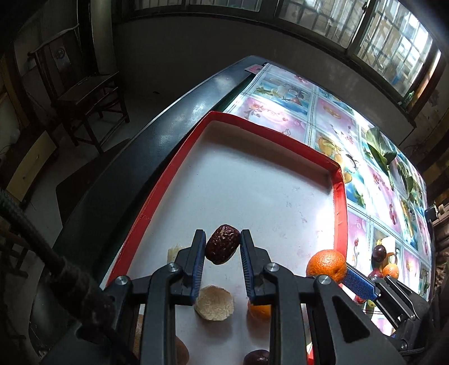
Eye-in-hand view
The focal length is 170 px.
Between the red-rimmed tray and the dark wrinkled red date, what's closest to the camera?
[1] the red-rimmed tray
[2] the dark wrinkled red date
[2]

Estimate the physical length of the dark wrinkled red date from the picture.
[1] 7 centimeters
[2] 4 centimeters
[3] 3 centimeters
[3]

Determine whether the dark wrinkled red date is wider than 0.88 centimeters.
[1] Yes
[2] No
[1]

